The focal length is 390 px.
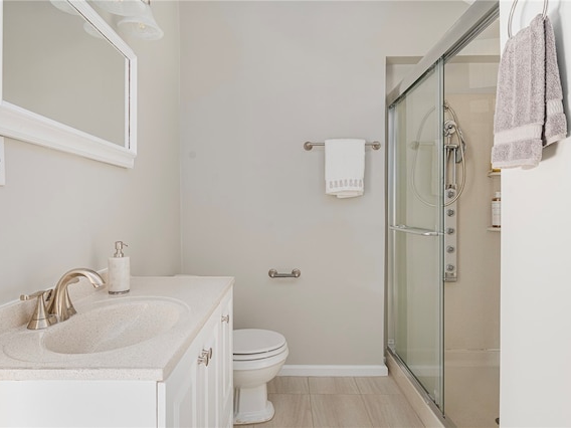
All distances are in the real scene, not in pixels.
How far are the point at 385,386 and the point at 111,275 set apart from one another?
187 centimetres

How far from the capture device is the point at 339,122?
2602 mm

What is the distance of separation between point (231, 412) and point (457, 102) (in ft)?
5.88

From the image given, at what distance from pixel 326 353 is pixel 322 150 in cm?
136

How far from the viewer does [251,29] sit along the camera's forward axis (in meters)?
2.59

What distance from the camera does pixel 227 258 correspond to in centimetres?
260

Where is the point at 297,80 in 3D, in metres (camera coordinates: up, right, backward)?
(0.88, 0.08, -2.60)

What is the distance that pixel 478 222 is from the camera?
6.29 ft

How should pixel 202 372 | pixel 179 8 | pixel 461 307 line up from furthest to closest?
pixel 179 8
pixel 461 307
pixel 202 372

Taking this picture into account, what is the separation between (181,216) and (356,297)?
128cm

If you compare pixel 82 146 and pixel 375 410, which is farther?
pixel 375 410

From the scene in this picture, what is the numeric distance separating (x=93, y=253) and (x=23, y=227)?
0.39m

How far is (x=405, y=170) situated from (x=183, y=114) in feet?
4.86

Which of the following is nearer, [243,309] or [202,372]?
[202,372]

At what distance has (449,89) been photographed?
6.17 feet

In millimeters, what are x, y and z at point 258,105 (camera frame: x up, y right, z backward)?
(715, -176, -2595)

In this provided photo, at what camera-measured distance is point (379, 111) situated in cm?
260

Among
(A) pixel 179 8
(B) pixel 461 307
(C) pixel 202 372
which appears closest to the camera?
(C) pixel 202 372

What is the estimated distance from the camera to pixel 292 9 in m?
2.59

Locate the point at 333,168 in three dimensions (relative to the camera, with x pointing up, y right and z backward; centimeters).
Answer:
(29, 30, -248)

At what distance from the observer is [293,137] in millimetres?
2606

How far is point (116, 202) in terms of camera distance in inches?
64.5
